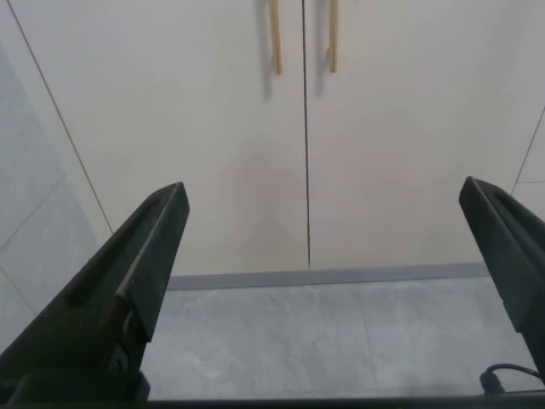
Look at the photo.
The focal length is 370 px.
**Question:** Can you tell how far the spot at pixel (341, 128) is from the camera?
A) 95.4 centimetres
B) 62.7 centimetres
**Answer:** B

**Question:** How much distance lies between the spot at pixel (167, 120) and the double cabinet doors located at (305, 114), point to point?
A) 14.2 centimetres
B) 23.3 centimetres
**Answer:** B

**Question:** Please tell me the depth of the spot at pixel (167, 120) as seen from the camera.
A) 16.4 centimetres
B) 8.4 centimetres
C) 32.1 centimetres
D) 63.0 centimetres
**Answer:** D

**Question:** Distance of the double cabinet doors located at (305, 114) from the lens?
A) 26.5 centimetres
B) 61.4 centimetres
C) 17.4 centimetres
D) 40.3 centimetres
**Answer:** B

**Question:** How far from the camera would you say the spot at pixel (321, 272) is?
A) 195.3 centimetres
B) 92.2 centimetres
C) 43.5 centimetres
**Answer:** B

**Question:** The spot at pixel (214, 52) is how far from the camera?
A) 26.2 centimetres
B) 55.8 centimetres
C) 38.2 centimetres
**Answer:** B

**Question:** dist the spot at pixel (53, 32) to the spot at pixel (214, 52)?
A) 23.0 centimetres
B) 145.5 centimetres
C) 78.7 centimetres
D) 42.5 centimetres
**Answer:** A

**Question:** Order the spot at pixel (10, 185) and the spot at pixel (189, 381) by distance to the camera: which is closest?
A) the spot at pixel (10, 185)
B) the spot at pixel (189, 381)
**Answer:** A

